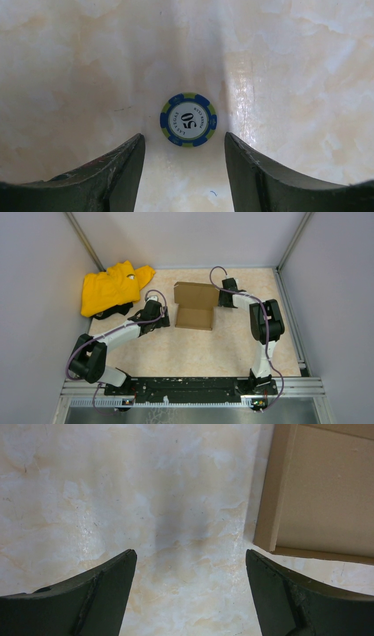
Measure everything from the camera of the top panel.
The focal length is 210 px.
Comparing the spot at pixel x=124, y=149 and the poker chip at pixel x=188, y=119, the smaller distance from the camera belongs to the spot at pixel x=124, y=149.
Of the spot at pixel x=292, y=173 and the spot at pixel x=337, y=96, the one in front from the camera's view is the spot at pixel x=292, y=173.
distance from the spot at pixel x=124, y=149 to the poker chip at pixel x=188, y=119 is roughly 5 cm
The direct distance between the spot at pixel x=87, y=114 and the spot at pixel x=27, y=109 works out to 4 cm.
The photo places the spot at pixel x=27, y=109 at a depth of 15 cm.
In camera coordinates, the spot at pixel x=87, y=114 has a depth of 15 cm.
